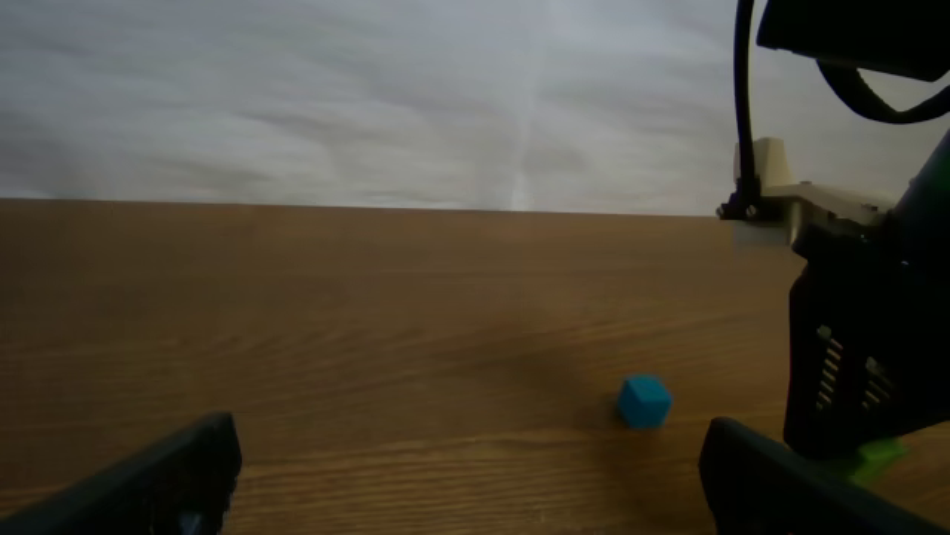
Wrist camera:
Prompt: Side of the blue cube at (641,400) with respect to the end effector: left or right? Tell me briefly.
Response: For the blue cube at (641,400), it's right.

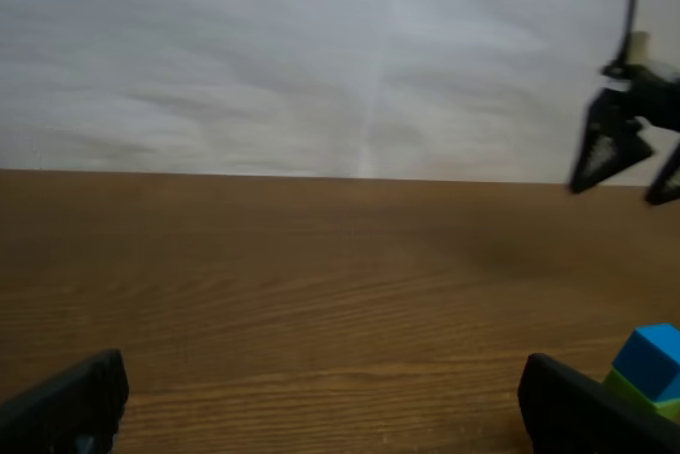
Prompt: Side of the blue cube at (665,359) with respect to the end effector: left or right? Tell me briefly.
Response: For the blue cube at (665,359), it's right.

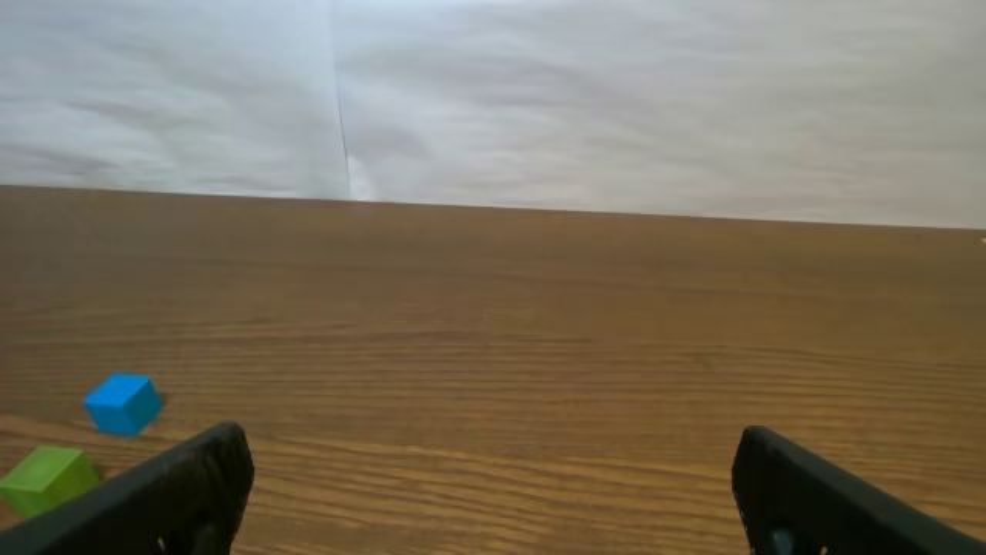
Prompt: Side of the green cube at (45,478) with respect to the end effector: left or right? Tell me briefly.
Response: For the green cube at (45,478), it's left.

